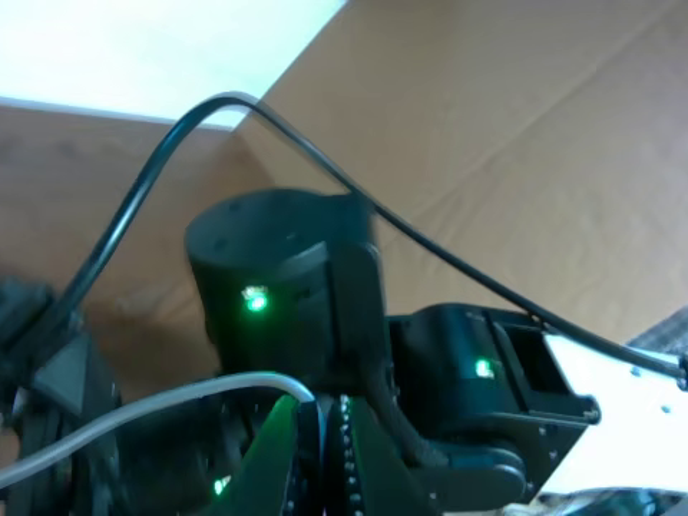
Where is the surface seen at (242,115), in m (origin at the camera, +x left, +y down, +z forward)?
(0.221, -0.311, 1.007)

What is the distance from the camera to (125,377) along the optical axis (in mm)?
447

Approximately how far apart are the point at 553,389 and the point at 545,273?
2.349 ft

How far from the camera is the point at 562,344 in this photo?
0.715 ft

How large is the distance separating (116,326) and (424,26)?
0.739m

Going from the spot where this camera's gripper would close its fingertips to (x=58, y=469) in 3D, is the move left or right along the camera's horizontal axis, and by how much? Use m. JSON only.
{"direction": "left", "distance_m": 0.093}

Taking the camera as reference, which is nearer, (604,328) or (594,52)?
(594,52)

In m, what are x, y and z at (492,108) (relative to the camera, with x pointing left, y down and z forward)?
(-0.264, -0.267, 0.840)

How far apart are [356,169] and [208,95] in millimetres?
315

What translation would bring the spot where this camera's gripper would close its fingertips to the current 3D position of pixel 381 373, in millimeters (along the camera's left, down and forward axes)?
(-18, 8, 73)

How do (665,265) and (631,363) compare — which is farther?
(665,265)

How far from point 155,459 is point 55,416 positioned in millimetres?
39

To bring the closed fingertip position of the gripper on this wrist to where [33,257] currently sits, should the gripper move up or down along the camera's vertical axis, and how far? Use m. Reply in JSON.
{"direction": "up", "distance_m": 0.034}

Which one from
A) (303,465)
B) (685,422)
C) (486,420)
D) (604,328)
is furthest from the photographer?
(604,328)

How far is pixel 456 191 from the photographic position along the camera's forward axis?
88.2cm

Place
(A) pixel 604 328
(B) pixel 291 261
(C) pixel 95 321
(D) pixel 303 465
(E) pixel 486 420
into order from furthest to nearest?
(A) pixel 604 328
(C) pixel 95 321
(E) pixel 486 420
(B) pixel 291 261
(D) pixel 303 465

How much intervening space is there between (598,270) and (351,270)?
2.646 ft

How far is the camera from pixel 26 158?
523 millimetres

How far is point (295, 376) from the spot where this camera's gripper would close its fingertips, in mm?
68

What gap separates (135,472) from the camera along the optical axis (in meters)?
0.170

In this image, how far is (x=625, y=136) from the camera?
779mm

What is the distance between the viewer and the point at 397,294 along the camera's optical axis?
941 mm

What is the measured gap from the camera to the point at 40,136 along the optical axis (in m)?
0.562

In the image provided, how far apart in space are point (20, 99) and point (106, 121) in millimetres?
127

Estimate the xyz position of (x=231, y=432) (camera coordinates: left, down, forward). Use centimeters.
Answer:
(4.5, 6.9, 18.2)

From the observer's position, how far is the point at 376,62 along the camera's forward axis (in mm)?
903

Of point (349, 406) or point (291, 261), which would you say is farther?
point (291, 261)
